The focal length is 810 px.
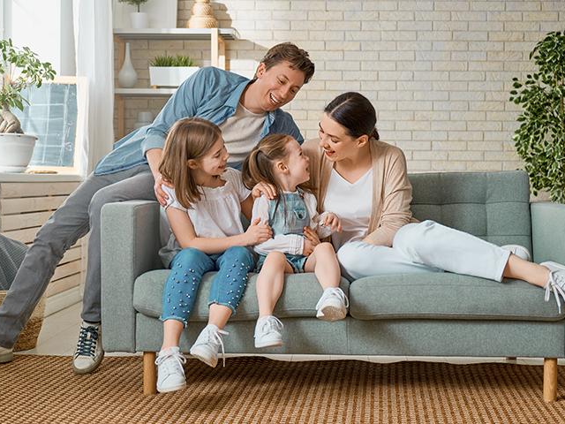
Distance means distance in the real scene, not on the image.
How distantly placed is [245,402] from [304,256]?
50 centimetres

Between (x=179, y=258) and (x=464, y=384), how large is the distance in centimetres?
106

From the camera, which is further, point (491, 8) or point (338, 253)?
point (491, 8)

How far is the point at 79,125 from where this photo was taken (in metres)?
4.88

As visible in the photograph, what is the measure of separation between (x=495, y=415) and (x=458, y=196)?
953 millimetres

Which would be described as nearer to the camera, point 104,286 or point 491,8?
point 104,286

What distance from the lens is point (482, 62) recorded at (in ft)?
19.9

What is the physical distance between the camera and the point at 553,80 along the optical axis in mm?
5791

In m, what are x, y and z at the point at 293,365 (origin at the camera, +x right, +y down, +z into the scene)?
(0.04, 0.58, 3.07)

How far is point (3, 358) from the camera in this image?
300cm

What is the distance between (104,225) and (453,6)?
13.8ft

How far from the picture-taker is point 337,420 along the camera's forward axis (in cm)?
232

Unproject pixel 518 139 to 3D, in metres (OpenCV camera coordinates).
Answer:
(1.68, -0.52, 5.76)

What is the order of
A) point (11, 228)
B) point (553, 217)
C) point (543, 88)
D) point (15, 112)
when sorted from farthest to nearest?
point (543, 88) > point (15, 112) > point (11, 228) > point (553, 217)

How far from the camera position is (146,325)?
254 centimetres

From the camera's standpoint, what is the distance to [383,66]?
6064 mm

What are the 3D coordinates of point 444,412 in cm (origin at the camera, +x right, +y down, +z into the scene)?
(48, 59, 239)

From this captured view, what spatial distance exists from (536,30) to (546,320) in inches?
162

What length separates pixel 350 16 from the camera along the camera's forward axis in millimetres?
6049

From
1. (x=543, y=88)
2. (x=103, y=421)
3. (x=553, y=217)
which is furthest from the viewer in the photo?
(x=543, y=88)

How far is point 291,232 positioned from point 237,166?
0.46 meters

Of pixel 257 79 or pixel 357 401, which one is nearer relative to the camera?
pixel 357 401

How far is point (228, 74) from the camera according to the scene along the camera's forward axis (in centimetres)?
310
